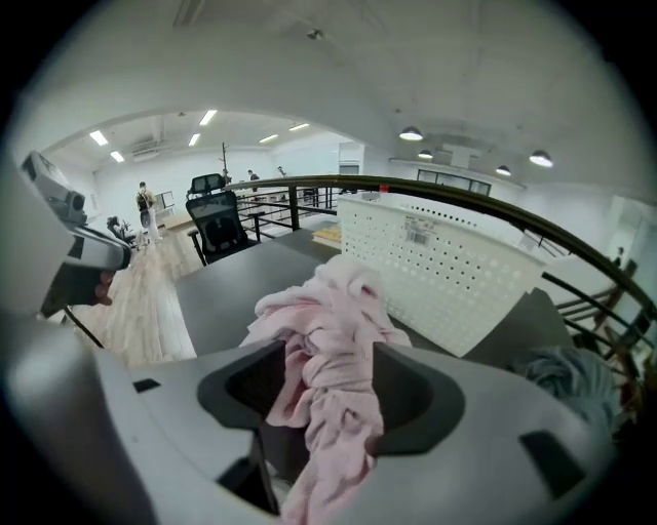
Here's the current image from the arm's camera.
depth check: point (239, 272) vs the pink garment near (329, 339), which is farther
point (239, 272)
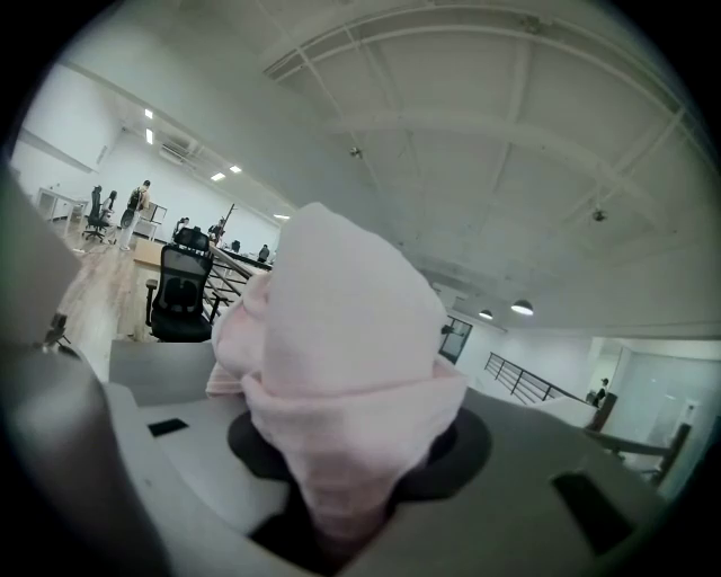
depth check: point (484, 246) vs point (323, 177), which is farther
point (484, 246)
